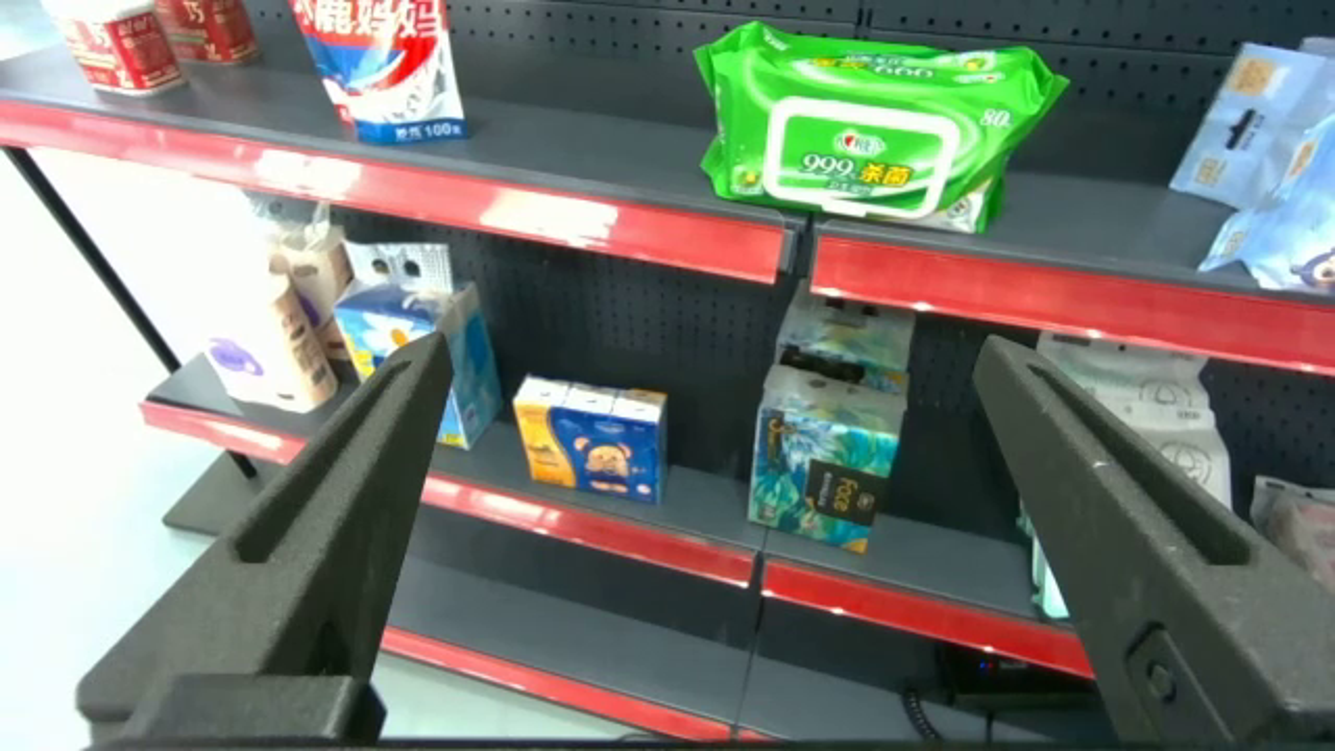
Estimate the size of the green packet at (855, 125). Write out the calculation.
Physical size: about 18.9 cm
Opposite edges: (716, 112), (1019, 142)
Size in the image = sqrt((1019 - 716)^2 + (142 - 112)^2) = 304 px
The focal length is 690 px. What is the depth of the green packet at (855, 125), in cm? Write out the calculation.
Distance = focal length * physical size / size in the image = 690 * 18.9 / 304 = 42.9 cm
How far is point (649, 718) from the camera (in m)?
0.940
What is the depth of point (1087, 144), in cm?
57.3
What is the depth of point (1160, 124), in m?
0.598
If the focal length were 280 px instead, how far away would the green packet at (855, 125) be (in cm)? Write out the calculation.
Distance = focal length * physical size / size in the image = 280 * 18.9 / 304 = 17.4 cm
